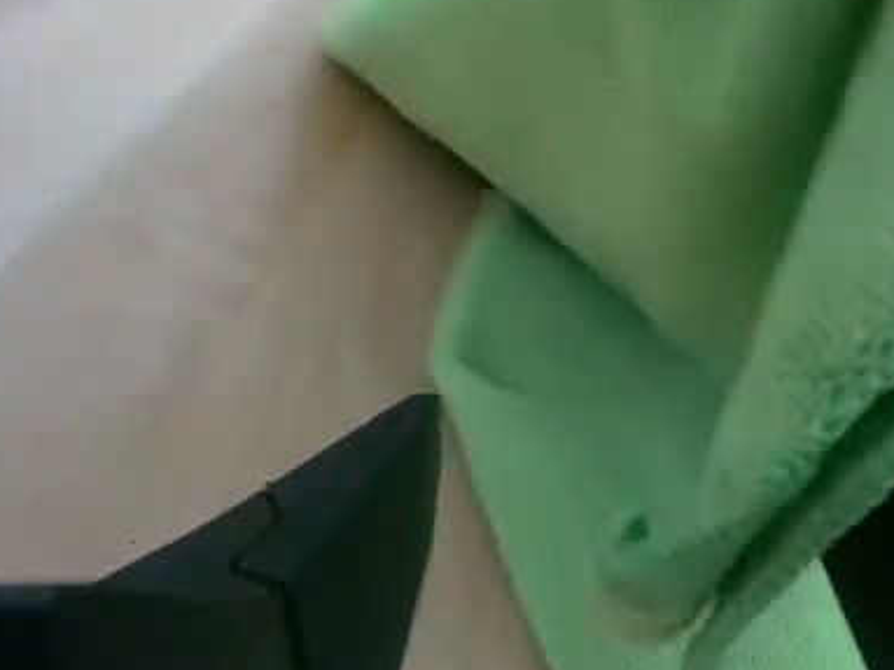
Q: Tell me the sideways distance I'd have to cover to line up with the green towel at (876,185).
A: 21 mm right.
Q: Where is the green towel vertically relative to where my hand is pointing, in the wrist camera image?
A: 41 mm up.
